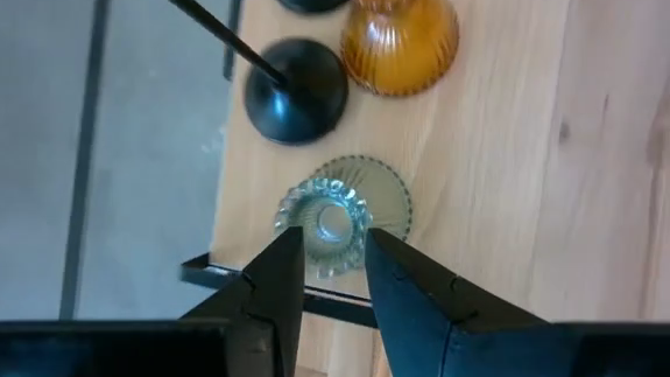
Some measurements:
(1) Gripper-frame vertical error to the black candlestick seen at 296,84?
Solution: Up by 3.1 cm.
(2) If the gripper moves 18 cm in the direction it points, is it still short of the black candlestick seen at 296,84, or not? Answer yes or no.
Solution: No.
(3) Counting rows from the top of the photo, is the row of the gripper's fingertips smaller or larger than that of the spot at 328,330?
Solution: Smaller.
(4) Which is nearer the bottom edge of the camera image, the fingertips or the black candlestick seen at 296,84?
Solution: The fingertips.
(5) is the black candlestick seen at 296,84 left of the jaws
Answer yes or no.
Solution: Yes.
